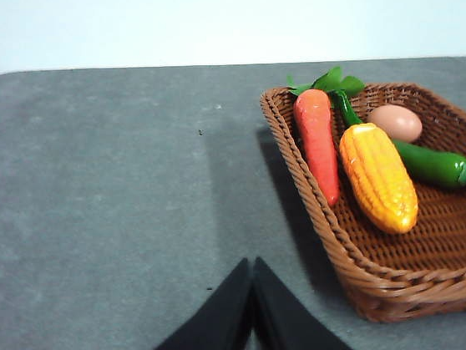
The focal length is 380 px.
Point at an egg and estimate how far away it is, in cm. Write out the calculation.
Position in the image: (395, 123)
Endpoints: (377, 106), (418, 137)
Apparent size = sqrt((418 - 377)**2 + (137 - 106)**2) = 51 px
True size ~ 5.5 cm
Distance = focal length * true size / apparent size = 380 * 5.5 / 51 = 41.0 cm
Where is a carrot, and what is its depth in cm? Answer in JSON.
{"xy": [317, 138], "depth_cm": 36.6}
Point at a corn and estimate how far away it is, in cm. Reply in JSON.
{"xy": [378, 177], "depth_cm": 29.8}
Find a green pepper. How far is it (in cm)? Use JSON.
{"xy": [430, 163], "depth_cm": 34.7}
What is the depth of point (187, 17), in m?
0.668
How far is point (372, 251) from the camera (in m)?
0.292
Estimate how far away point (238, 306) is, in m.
0.090
